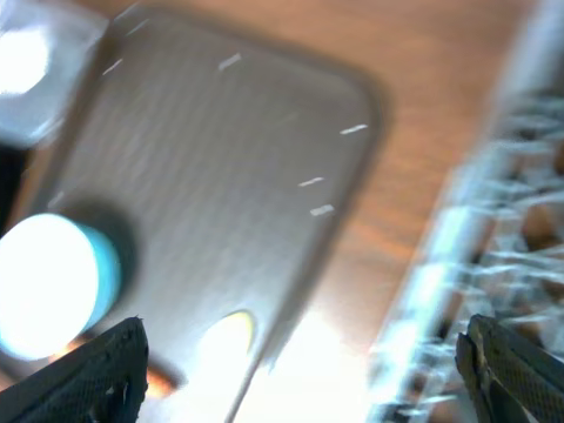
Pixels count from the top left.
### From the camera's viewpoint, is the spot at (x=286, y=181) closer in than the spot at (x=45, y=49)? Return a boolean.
true

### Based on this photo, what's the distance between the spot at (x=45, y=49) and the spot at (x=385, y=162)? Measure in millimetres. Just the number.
382

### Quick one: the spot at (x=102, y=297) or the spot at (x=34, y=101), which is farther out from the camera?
spot at (x=34, y=101)

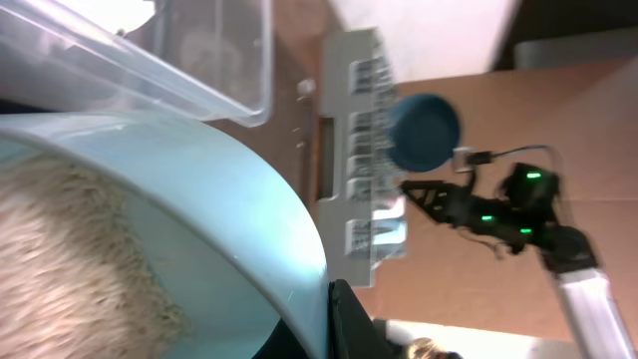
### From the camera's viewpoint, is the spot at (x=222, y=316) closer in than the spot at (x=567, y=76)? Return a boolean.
true

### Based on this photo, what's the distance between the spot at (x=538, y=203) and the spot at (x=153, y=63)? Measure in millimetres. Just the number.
540

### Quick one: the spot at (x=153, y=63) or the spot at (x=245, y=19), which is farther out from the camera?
spot at (x=245, y=19)

